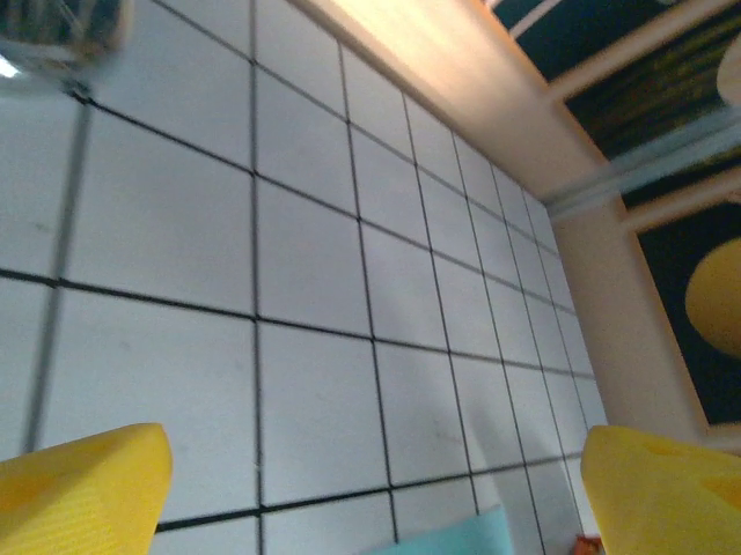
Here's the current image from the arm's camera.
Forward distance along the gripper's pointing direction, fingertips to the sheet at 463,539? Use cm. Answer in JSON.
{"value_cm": 14.5}
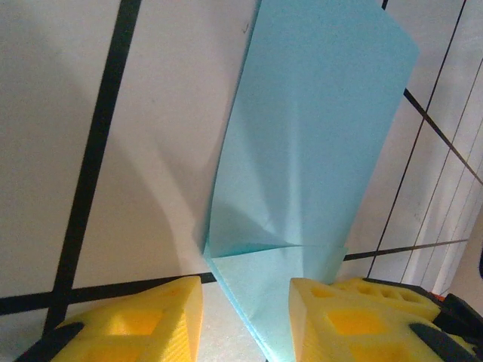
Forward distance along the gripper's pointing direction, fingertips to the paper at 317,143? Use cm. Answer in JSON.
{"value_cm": 4.6}
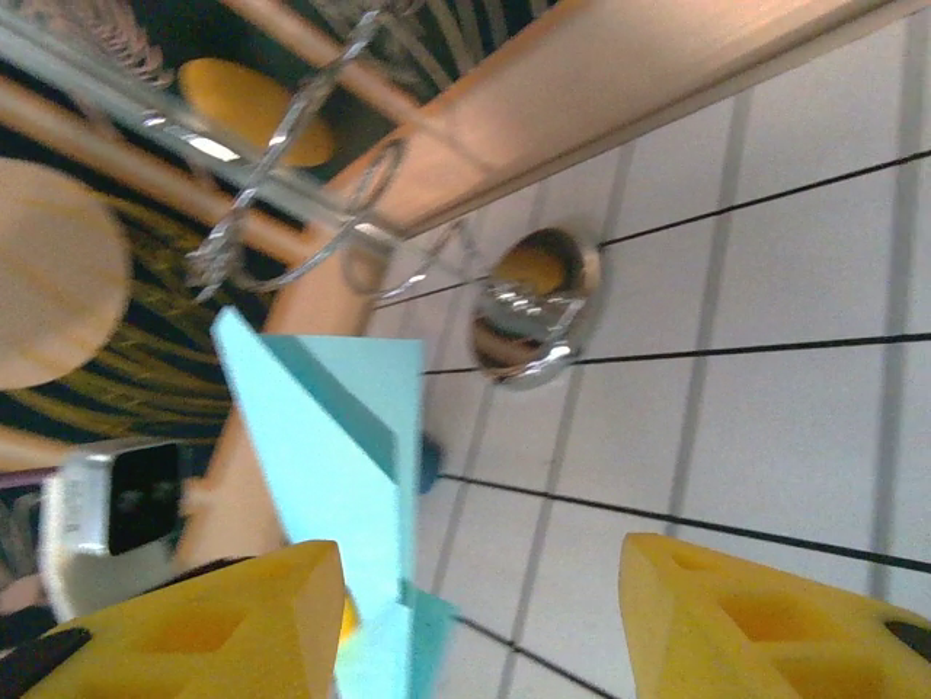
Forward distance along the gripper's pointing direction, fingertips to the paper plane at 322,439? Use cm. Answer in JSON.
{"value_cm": 11.3}
